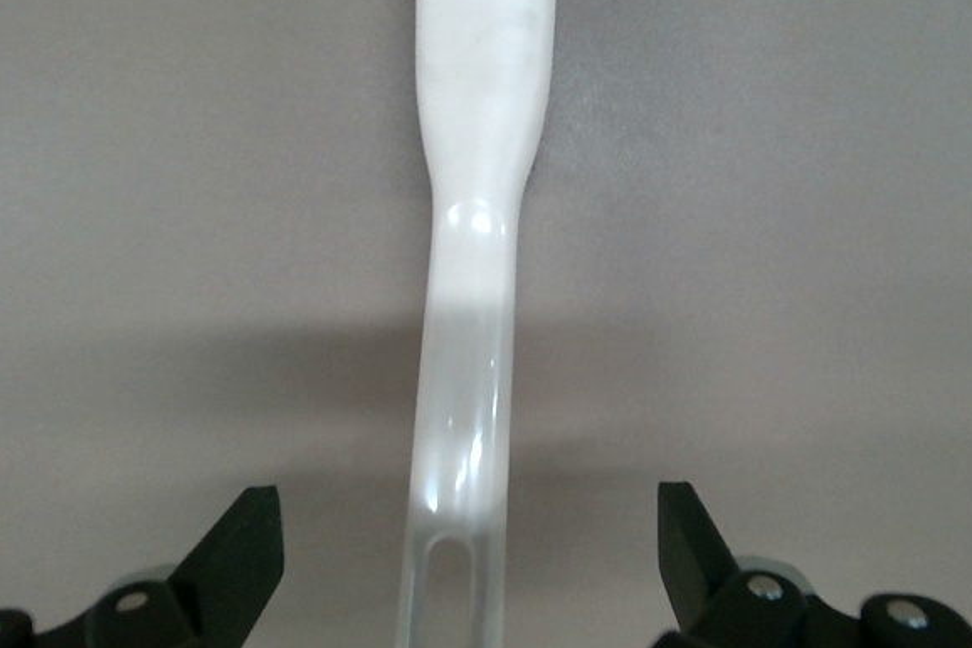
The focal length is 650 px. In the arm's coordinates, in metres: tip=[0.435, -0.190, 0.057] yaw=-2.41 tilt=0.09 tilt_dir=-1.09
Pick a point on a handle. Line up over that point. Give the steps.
Handle: at (478, 192)
Spot straight below the gripper: (471, 496)
Offset right in the image ≈ 0.003 m
Offset up in the image ≈ 0.078 m
Image right, in the arm's axes = (cos(yaw), sin(yaw)) = (cos(-2.41), sin(-2.41)) = (-0.744, -0.668)
Image up, in the arm's axes = (-sin(yaw), cos(yaw)) = (0.668, -0.744)
Move = offset right * image right + offset up * image up = 0.003 * (-0.744, -0.668) + 0.078 * (0.668, -0.744) = (0.050, -0.060) m
Target = tip + move = (0.435, -0.190) + (0.050, -0.060) = (0.485, -0.250) m
Distance to move = sqrt(0.050^2 + (-0.060)^2) = 0.078 m
Lined up already (within 0.02 m)? 0.078 >= 0.02, so no
